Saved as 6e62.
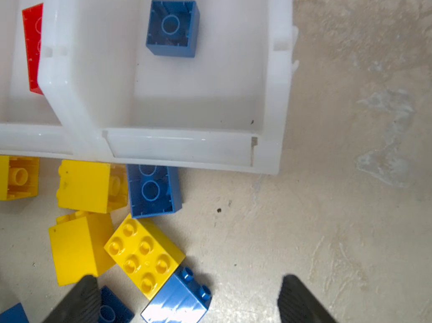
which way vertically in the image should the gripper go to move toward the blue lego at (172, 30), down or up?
up
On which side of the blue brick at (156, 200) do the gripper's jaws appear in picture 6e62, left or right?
right
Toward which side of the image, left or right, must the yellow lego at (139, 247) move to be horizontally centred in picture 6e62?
right
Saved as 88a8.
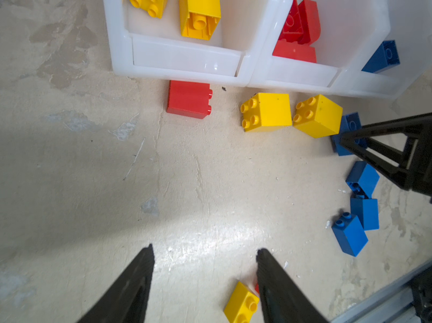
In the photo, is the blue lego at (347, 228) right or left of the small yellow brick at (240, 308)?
right
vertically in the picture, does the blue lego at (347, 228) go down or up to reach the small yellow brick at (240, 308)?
down
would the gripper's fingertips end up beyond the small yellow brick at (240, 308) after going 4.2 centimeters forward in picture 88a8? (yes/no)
yes
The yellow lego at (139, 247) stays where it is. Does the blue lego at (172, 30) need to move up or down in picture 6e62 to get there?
down
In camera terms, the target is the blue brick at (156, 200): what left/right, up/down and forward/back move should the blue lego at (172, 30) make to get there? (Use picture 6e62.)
1.2 centimeters to the left; 11.3 centimeters down; 0.0 centimeters forward
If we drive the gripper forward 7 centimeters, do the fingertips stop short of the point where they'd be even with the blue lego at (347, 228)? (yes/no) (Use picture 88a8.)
yes
